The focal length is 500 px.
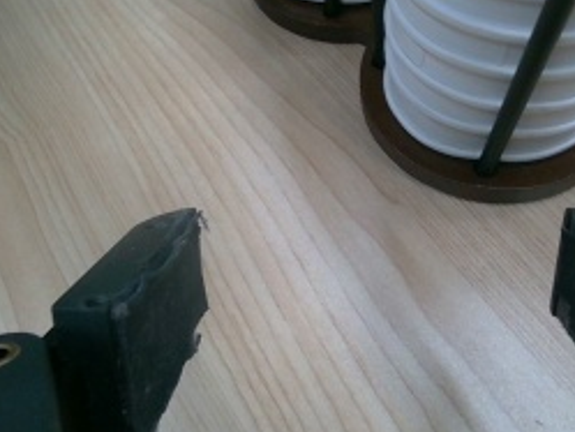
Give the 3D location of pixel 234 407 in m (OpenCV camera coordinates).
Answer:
(-0.017, 0.062, 0.164)

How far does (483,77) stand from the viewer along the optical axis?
0.141 meters

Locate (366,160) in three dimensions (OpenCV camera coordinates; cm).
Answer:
(3.2, -2.2, 19.9)

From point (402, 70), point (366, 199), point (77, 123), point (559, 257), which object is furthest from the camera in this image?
point (77, 123)

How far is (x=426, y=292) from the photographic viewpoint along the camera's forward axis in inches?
6.72

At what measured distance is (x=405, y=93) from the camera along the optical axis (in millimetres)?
174

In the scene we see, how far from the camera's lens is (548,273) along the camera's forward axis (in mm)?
166

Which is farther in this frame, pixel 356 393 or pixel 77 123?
pixel 77 123

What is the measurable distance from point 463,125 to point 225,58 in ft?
0.402

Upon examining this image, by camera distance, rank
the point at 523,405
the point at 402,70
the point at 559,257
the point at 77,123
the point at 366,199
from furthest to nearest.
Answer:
1. the point at 77,123
2. the point at 366,199
3. the point at 402,70
4. the point at 523,405
5. the point at 559,257

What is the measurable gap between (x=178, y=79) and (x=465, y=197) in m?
0.139

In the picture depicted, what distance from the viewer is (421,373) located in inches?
6.25

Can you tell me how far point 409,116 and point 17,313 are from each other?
0.160 meters

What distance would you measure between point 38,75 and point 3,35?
3.9 centimetres

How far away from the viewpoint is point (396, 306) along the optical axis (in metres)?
0.170

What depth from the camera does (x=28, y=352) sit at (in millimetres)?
67

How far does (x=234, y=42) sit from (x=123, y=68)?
0.175ft

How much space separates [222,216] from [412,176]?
0.246 feet

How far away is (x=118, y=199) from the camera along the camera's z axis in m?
0.209

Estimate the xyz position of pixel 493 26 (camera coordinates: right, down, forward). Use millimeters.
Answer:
(53, -49, 125)

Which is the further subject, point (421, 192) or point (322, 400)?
point (421, 192)

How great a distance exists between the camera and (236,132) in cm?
21.6
